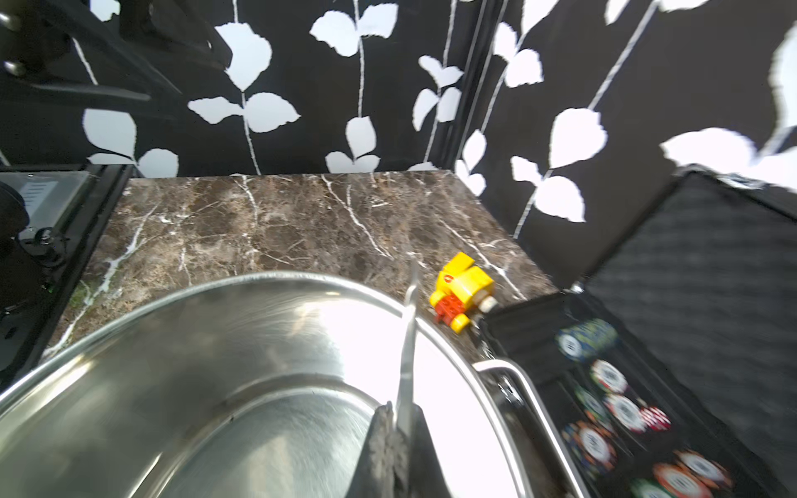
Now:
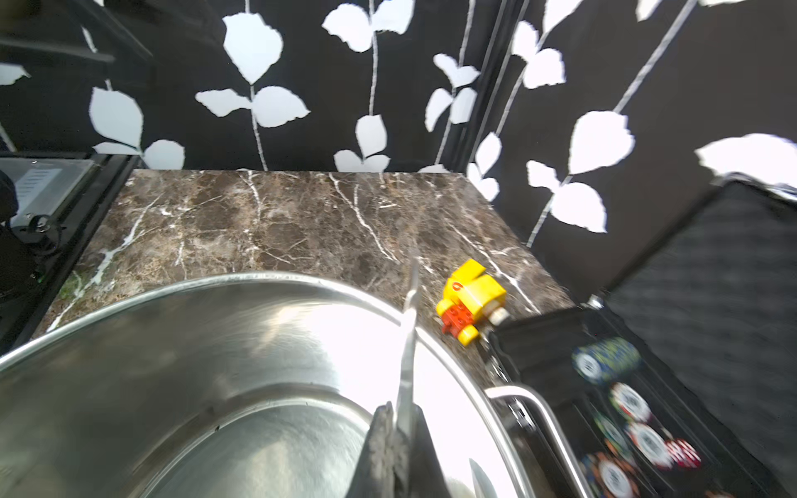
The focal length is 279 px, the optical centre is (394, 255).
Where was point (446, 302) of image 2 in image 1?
[439, 293]
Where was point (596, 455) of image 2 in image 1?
[577, 424]
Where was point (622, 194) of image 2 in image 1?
[598, 186]
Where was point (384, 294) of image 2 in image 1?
[381, 288]
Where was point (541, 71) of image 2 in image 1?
[520, 71]
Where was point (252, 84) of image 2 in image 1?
[243, 91]
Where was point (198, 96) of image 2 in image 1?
[190, 104]
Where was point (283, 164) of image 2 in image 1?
[276, 168]
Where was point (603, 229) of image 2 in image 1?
[582, 219]
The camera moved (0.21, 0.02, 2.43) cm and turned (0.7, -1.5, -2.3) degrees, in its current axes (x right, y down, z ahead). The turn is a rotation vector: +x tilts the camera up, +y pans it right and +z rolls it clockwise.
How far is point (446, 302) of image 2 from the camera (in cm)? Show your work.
Match in image 1: (439, 293)
Lens distortion: small
Corrected for the turn = (439, 293) rotated by (-0.7, 1.5, 2.3) degrees = (445, 299)
Disparity in y = 299 − 302 = -3 px, too small to triangulate
Estimated depth ≈ 39.0 cm
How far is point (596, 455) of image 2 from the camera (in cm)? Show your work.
Match in image 1: (577, 424)
Lens distortion: small, but non-square pixels can throw off triangulation
Estimated depth ≈ 28.5 cm
